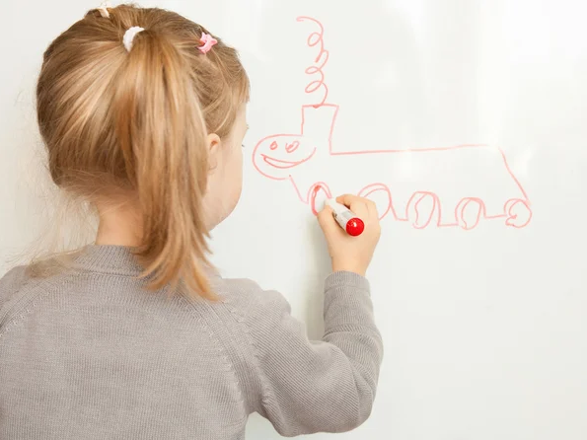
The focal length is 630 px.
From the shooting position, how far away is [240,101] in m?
0.56

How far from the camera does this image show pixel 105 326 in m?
0.51

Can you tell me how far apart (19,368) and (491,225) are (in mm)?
464

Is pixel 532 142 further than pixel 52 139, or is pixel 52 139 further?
pixel 532 142

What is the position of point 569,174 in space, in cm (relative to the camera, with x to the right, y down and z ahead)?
(28, -5, 65)

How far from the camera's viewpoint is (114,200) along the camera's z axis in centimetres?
53

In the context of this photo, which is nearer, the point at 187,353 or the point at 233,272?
the point at 187,353

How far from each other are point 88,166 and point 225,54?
0.50 ft

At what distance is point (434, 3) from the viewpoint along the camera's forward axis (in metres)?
0.63

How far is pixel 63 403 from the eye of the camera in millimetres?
507

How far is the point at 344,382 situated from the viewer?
55cm

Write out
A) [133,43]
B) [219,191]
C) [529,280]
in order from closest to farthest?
1. [133,43]
2. [219,191]
3. [529,280]

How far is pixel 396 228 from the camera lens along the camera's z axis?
658 millimetres

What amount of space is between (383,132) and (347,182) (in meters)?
0.06

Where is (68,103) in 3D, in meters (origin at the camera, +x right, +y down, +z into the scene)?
(-0.17, -0.09, 0.49)

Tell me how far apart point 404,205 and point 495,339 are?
172 millimetres

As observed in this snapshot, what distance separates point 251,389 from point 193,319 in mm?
76

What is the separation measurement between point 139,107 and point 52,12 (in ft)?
0.94

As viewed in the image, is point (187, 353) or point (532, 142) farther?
point (532, 142)

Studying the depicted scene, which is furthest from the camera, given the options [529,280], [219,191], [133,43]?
[529,280]

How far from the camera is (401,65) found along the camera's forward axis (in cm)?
64

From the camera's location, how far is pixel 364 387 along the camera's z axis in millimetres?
562

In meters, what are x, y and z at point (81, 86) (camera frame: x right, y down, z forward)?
(-0.16, -0.10, 0.48)
